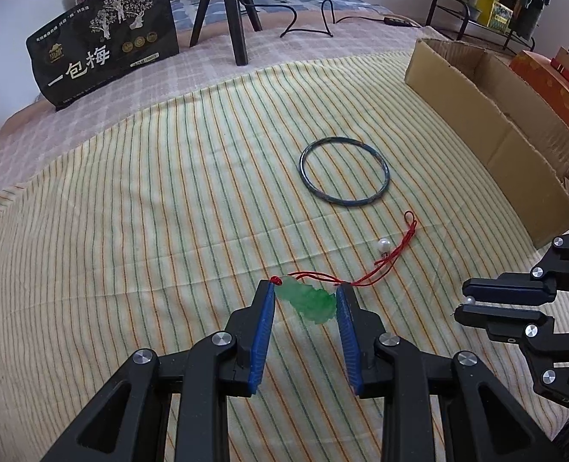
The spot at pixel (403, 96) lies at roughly 9.6 in from the camera.
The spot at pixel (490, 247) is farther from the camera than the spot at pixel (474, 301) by 1.4 in.
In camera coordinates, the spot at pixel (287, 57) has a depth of 11.2 in.
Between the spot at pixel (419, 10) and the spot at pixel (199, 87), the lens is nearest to the spot at pixel (199, 87).
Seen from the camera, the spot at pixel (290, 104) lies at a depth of 9.0 in.
